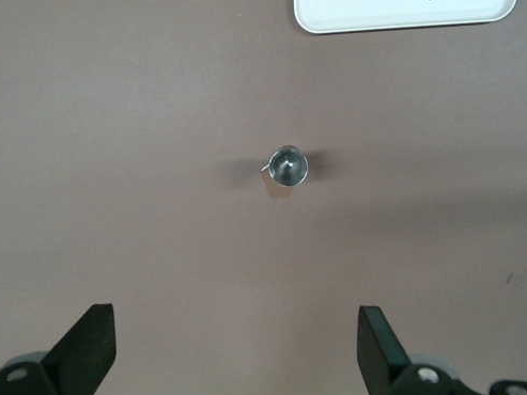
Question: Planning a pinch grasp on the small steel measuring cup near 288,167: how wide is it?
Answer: ~57 mm

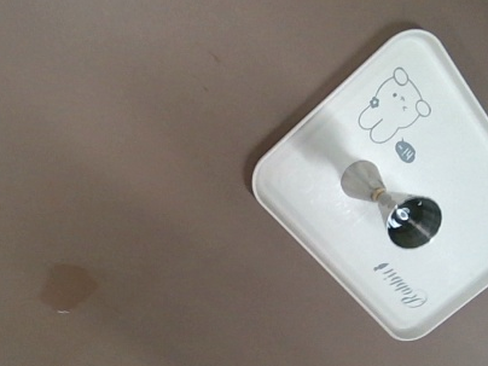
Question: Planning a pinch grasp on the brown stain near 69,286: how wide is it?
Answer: ~47 mm

